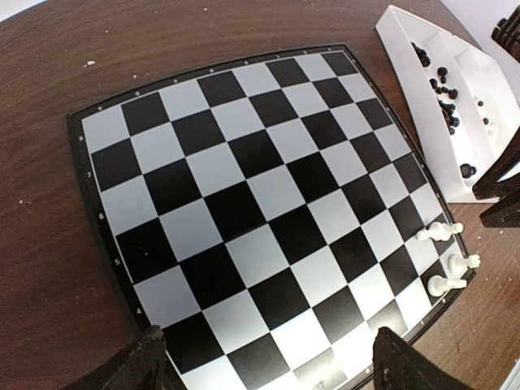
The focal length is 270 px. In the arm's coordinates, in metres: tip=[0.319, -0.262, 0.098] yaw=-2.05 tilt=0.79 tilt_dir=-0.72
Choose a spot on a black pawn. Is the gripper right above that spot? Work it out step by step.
Black pawn: pixel (468, 171)
Going straight down, the gripper lands at: (244, 324)
Gap right in the picture ≈ 0.245 m
Gap up in the picture ≈ 0.136 m
Picture right, in the arm's axes = (cos(yaw), sin(yaw)) = (cos(-2.05), sin(-2.05)) = (-0.461, -0.887)
Picture up, in the arm's axes = (-sin(yaw), cos(yaw)) = (0.887, -0.461)
Move = gap right × picture right + gap up × picture up = 0.245 × (-0.461, -0.887) + 0.136 × (0.887, -0.461) = (0.008, -0.280) m
New position = tip + move = (0.319, -0.262) + (0.008, -0.280) = (0.327, -0.542) m
Distance to move = √(0.008² + (-0.280)²) = 0.280 m
Lined up (within 0.02 m)? 0.280 ≥ 0.02, so no
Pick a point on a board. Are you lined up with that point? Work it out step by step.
Board: pixel (258, 190)
Going straight down, the gripper lands at: (244, 324)
Gap right in the picture ≈ 0.008 m
Gap up in the picture ≈ 0.087 m
Picture right, in the arm's axes = (cos(yaw), sin(yaw)) = (cos(-2.05), sin(-2.05)) = (-0.461, -0.887)
Picture up, in the arm's axes = (-sin(yaw), cos(yaw)) = (0.887, -0.461)
Move = gap right × picture right + gap up × picture up = 0.008 × (-0.461, -0.887) + 0.087 × (0.887, -0.461) = (0.073, -0.047) m
New position = tip + move = (0.319, -0.262) + (0.073, -0.047) = (0.392, -0.309) m
Distance to move = √(0.073² + (-0.047)²) = 0.087 m
Lined up (within 0.02 m)? 0.087 ≥ 0.02, so no
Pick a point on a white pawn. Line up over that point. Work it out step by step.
White pawn: pixel (439, 284)
Going straight down, the gripper lands at: (244, 324)
Gap right in the picture ≈ 0.156 m
Gap up in the picture ≈ 0.018 m
Picture right, in the arm's axes = (cos(yaw), sin(yaw)) = (cos(-2.05), sin(-2.05)) = (-0.461, -0.887)
Picture up, in the arm's axes = (-sin(yaw), cos(yaw)) = (0.887, -0.461)
Move = gap right × picture right + gap up × picture up = 0.156 × (-0.461, -0.887) + 0.018 × (0.887, -0.461) = (-0.056, -0.147) m
New position = tip + move = (0.319, -0.262) + (-0.056, -0.147) = (0.263, -0.409) m
Distance to move = √((-0.056)² + (-0.147)²) = 0.157 m
Lined up before the move (within 0.02 m)? 0.157 ≥ 0.02, so no
